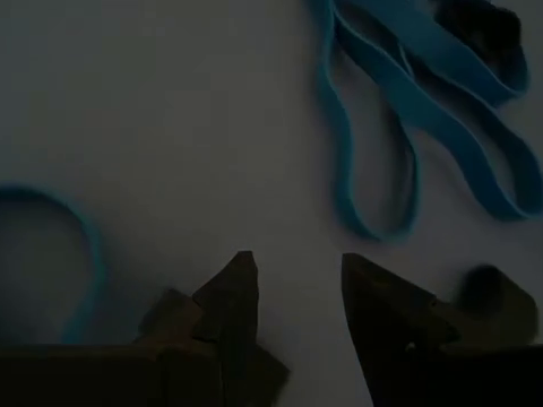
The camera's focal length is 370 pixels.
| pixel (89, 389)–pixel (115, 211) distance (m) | 0.119 |
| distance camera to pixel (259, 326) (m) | 0.154 |
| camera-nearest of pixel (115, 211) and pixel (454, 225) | pixel (115, 211) |
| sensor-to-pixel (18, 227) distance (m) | 0.134 |
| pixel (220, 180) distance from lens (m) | 0.160 |
